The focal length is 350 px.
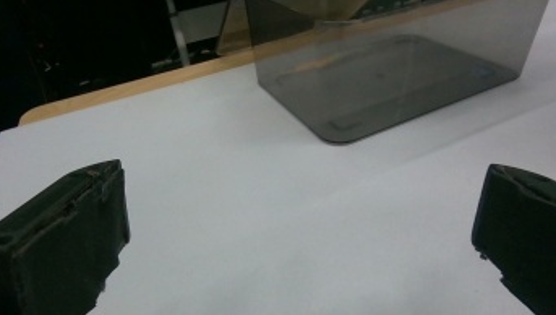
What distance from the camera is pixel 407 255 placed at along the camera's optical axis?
7.91 inches

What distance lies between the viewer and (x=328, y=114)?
10.83 inches

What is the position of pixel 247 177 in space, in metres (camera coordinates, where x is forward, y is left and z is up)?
(0.268, 0.024, -0.015)

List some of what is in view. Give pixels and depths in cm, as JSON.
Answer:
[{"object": "box", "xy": [401, 65], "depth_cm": 26.9}]

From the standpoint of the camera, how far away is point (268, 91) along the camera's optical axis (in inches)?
14.66

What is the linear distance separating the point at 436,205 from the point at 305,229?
8.7 cm

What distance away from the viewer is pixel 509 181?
78 millimetres

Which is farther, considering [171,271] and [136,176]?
[136,176]

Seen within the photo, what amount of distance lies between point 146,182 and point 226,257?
105mm

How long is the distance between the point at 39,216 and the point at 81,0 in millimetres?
1741

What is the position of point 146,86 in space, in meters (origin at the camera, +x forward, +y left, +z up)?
(0.462, 0.174, 0.093)

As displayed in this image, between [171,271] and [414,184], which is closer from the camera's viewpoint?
[171,271]

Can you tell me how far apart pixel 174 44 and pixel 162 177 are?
1548 millimetres

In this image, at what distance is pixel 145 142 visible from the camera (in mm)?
322

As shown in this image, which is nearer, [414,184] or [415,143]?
[414,184]

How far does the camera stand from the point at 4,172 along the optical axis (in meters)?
0.305

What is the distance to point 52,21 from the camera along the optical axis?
60.76 inches

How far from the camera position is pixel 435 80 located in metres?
0.294
